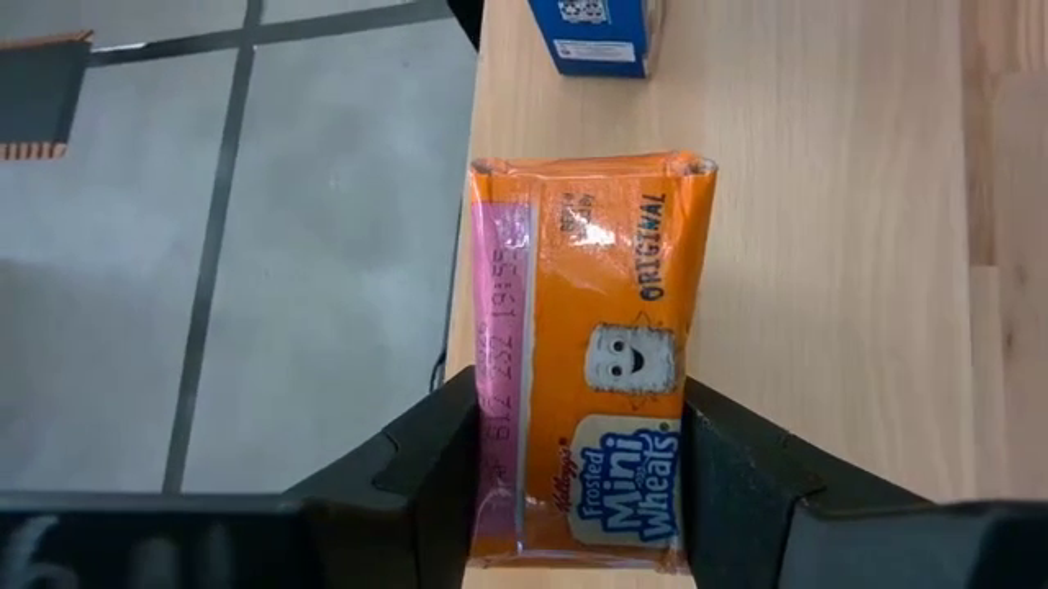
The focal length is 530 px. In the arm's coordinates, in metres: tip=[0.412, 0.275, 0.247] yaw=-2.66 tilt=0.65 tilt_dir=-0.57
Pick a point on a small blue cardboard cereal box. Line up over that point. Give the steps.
Small blue cardboard cereal box: pixel (598, 31)
Going straight down, the gripper lands at: (576, 391)
Offset right in the image ≈ -0.007 m, ignoring height (the point only appears right of the landing spot because of the viewpoint)
Offset up in the image ≈ 0.136 m
Image right, in the arm's axes = (cos(yaw), sin(yaw)) = (cos(-2.66), sin(-2.66)) = (-0.886, -0.463)
Image up, in the arm's axes = (-sin(yaw), cos(yaw)) = (0.463, -0.886)
Move = offset right × image right + offset up × image up = -0.007 × (-0.886, -0.463) + 0.136 × (0.463, -0.886) = (0.069, -0.117) m
Target = tip + move = (0.412, 0.275) + (0.069, -0.117) = (0.481, 0.158) m
Distance to move = √(0.069² + (-0.117)²) = 0.136 m
Lined up before the move (within 0.02 m)? 0.136 ≥ 0.02, so no
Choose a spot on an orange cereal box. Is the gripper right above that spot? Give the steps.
Orange cereal box: pixel (591, 226)
Going straight down, the gripper lands at: (576, 391)
Offset right in the image ≈ 0.011 m
Offset up in the image ≈ 0.024 m
Image right, in the arm's axes = (cos(yaw), sin(yaw)) = (cos(-2.66), sin(-2.66)) = (-0.886, -0.463)
Image up, in the arm's axes = (-sin(yaw), cos(yaw)) = (0.463, -0.886)
Move = offset right × image right + offset up × image up = 0.011 × (-0.886, -0.463) + 0.024 × (0.463, -0.886) = (0.001, -0.026) m
Target = tip + move = (0.412, 0.275) + (0.001, -0.026) = (0.413, 0.249) m
Distance to move = √(0.001² + (-0.026)²) = 0.026 m
Lined up (within 0.02 m)? 0.026 ≥ 0.02, so no
